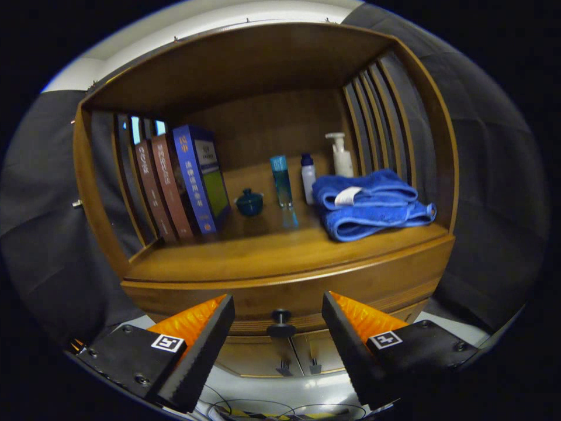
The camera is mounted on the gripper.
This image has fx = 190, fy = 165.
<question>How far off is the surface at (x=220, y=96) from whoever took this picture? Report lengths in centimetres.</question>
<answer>43 centimetres</answer>
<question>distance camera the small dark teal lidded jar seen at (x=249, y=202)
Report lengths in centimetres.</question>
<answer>46 centimetres</answer>
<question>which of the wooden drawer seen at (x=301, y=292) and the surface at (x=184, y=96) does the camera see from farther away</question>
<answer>the surface at (x=184, y=96)</answer>
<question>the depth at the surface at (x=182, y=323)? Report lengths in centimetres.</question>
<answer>8 centimetres</answer>
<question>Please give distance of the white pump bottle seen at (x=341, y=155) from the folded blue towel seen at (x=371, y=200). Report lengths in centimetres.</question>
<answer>24 centimetres</answer>
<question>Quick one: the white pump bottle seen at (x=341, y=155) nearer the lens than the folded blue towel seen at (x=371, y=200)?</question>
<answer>no</answer>
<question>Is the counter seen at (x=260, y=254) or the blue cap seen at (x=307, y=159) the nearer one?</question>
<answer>the counter</answer>
